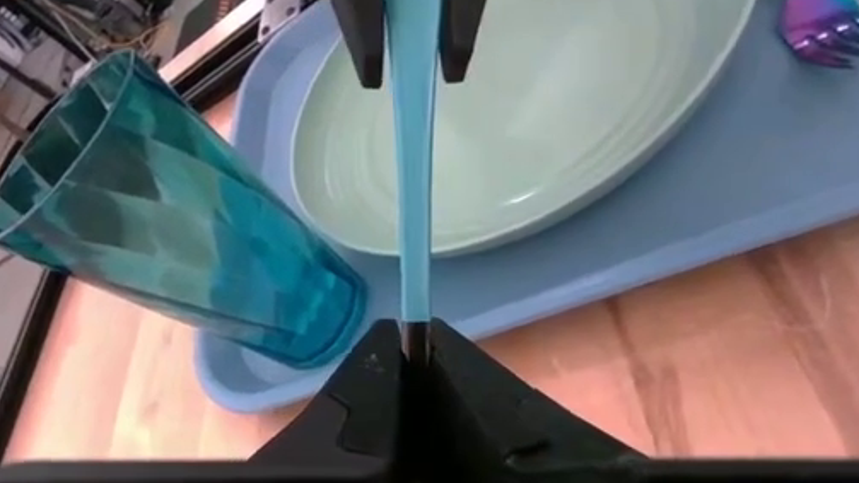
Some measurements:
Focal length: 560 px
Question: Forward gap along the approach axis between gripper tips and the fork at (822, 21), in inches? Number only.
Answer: 5.1

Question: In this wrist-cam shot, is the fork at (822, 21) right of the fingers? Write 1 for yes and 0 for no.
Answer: 1

